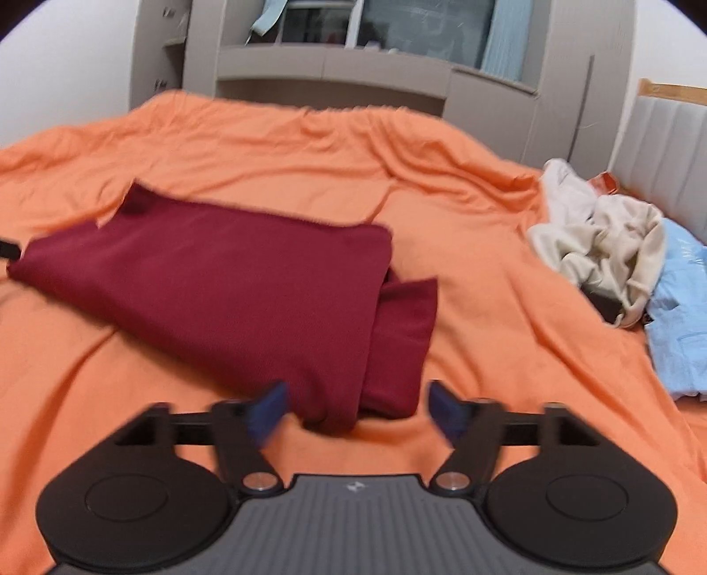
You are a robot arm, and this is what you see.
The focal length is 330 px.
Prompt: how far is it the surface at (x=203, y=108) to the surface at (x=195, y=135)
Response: approximately 302 mm

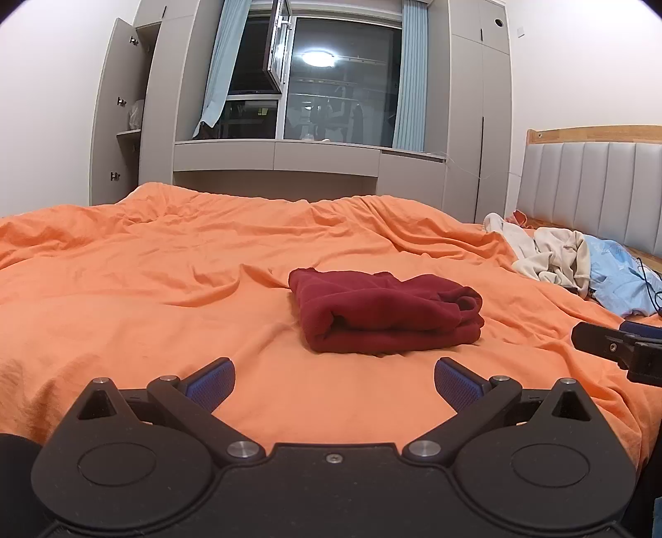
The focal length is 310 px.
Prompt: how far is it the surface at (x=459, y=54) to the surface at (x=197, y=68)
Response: approximately 1891 mm

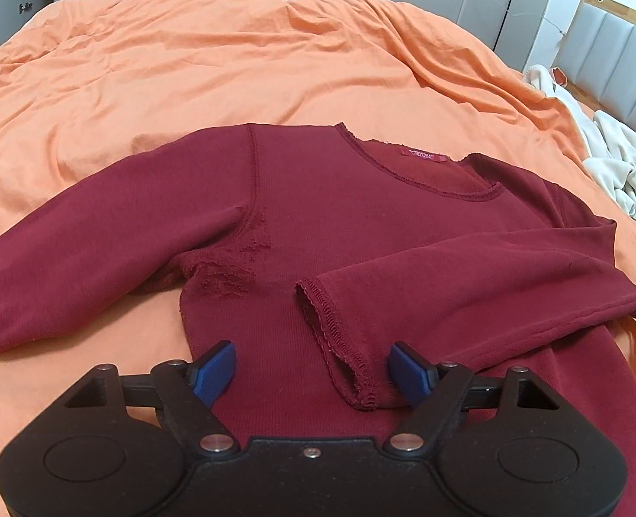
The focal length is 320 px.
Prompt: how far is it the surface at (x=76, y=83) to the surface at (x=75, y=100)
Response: approximately 107 mm

